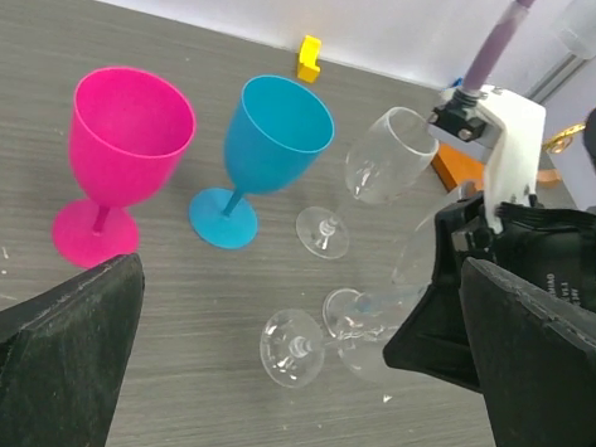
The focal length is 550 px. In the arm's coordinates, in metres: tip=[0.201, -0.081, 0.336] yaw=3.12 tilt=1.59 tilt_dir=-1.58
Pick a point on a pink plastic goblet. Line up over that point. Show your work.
Pink plastic goblet: pixel (134, 116)
Spot straight below the gripper: below the image
Gap right in the image ≈ -0.053 m
Gap up in the image ≈ 0.248 m
Image right, in the arm's axes = (cos(yaw), sin(yaw)) = (cos(3.12), sin(3.12)) = (-1.000, 0.022)
Image up, in the arm's axes = (-sin(yaw), cos(yaw)) = (-0.022, -1.000)
Move = gap right × image right + gap up × image up = -0.053 × (-1.000, 0.022) + 0.248 × (-0.022, -1.000) = (0.048, -0.249) m
Goal = tip + move = (0.201, -0.081) + (0.048, -0.249) = (0.249, -0.330) m
Distance to move = √(0.048² + (-0.249)²) = 0.254 m
Already lined up (within 0.02 m)? 0.254 ≥ 0.02, so no
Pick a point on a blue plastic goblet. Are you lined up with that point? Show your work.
Blue plastic goblet: pixel (256, 141)
Spot straight below the gripper: below the image
Gap right in the image ≈ 0.040 m
Gap up in the image ≈ 0.235 m
Image right, in the arm's axes = (cos(yaw), sin(yaw)) = (cos(3.12), sin(3.12)) = (-1.000, 0.022)
Image up, in the arm's axes = (-sin(yaw), cos(yaw)) = (-0.022, -1.000)
Move = gap right × image right + gap up × image up = 0.040 × (-1.000, 0.022) + 0.235 × (-0.022, -1.000) = (-0.045, -0.234) m
Goal = tip + move = (0.201, -0.081) + (-0.045, -0.234) = (0.156, -0.315) m
Distance to move = √((-0.045)² + (-0.234)²) = 0.238 m
Lined up (within 0.02 m)? 0.238 ≥ 0.02, so no
